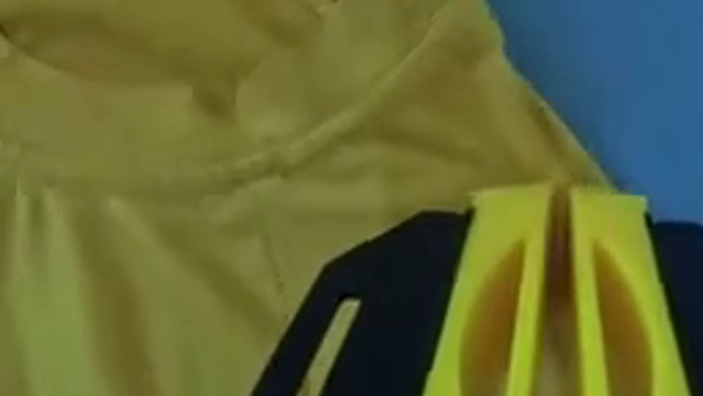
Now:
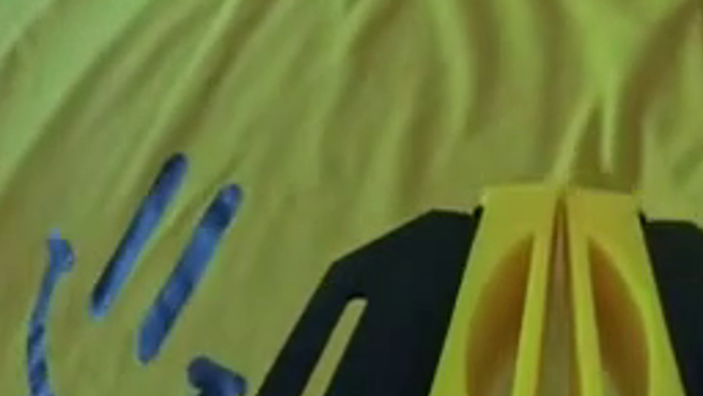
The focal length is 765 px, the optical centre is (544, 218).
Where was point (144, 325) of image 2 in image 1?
out of view
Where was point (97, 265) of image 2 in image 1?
out of view
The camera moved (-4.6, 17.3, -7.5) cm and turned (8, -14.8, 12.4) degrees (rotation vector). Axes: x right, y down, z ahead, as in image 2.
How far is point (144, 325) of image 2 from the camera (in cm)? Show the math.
Same point in image 1: out of view, so can't triangulate
Depth by eye ~ 30.5 cm
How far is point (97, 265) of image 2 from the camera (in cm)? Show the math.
Same point in image 1: out of view, so can't triangulate
Depth by eye ~ 32.6 cm
